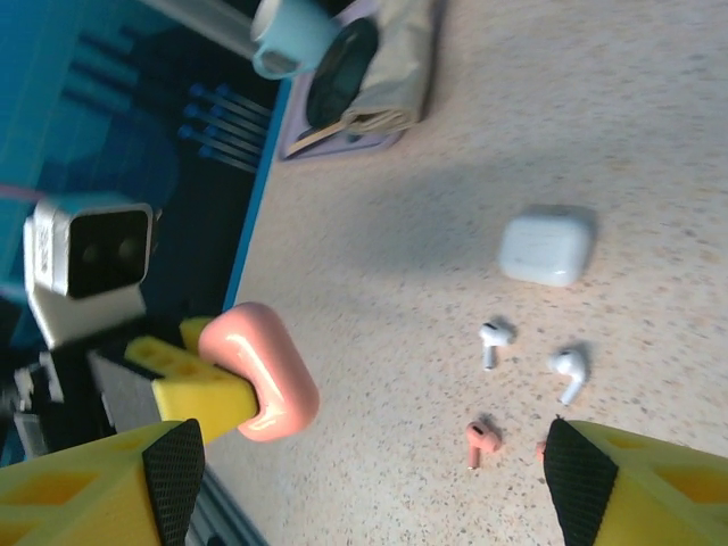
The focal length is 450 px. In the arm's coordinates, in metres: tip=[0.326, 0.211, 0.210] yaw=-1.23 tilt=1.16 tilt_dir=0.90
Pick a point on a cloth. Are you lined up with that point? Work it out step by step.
Cloth: at (385, 107)
Going straight down, the gripper lands at: (699, 461)
Error right in the image: about -0.144 m
Error up in the image: about 0.299 m
Image right, in the arm's axes = (cos(yaw), sin(yaw)) = (cos(-1.23), sin(-1.23)) = (0.334, -0.942)
Image up, in the arm's axes = (-sin(yaw), cos(yaw)) = (0.942, 0.334)
Move = error right * image right + error up * image up = -0.144 * (0.334, -0.942) + 0.299 * (0.942, 0.334) = (0.234, 0.236) m
New position = tip + move = (0.326, 0.211) + (0.234, 0.236) = (0.560, 0.447) m
Length of the move = sqrt(0.234^2 + 0.236^2) = 0.332 m
Lined up (within 0.02 m)? 0.332 >= 0.02, so no
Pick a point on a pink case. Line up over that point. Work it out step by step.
Pink case: at (248, 341)
Going straight down, the gripper lands at: (699, 461)
Error right in the image: about -0.086 m
Error up in the image: about 0.043 m
Image right, in the arm's axes = (cos(yaw), sin(yaw)) = (cos(-1.23), sin(-1.23)) = (0.334, -0.942)
Image up, in the arm's axes = (-sin(yaw), cos(yaw)) = (0.942, 0.334)
Move = error right * image right + error up * image up = -0.086 * (0.334, -0.942) + 0.043 * (0.942, 0.334) = (0.012, 0.095) m
New position = tip + move = (0.326, 0.211) + (0.012, 0.095) = (0.338, 0.306) m
Length of the move = sqrt(0.012^2 + 0.095^2) = 0.096 m
Lined up before the move (within 0.02 m)? 0.096 >= 0.02, so no
